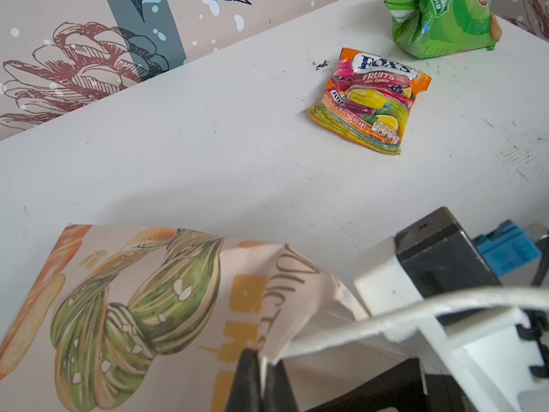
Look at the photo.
Operator: More than 20 cm wide: is that true of the multicoloured packet seen at column 374, row 86? Answer yes or no.
Robot: No.
Operator: I want to know how far the multicoloured packet seen at column 374, row 86 is from the camera.
Robot: Approximately 45.3 cm.
Operator: Let me know the depth of the green packet seen at column 442, row 21.
Robot: Approximately 47.3 cm.
